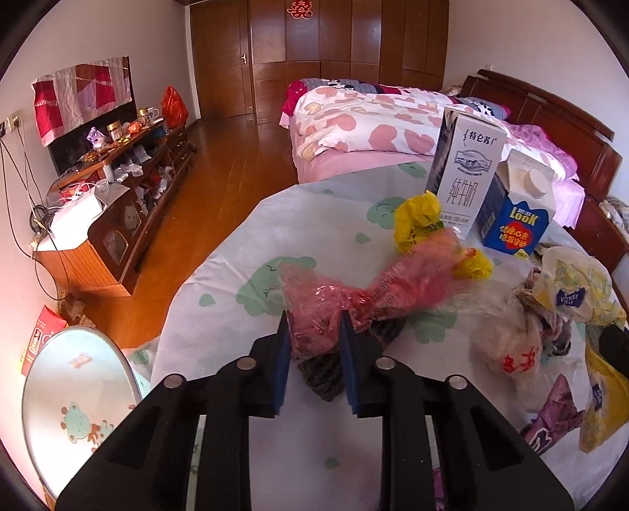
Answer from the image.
<question>Depth of the surface at [159, 265] from the viewer?</question>
<answer>1015 mm</answer>
<question>Depth of the surface at [114, 348] from the viewer?</question>
<answer>146 mm</answer>
<question>Depth of the surface at [259, 383] from the viewer?</question>
<answer>70 mm</answer>
<question>Depth of the surface at [411, 70] from the viewer?</question>
<answer>2415 mm</answer>
<question>Depth of the surface at [477, 302] from the viewer?</question>
<answer>170 mm</answer>
<question>Depth of the surface at [197, 141] from the viewer?</question>
<answer>2311 mm</answer>
<question>Estimate how far from the lens the surface at [517, 279] is.</question>
<answer>190 mm</answer>
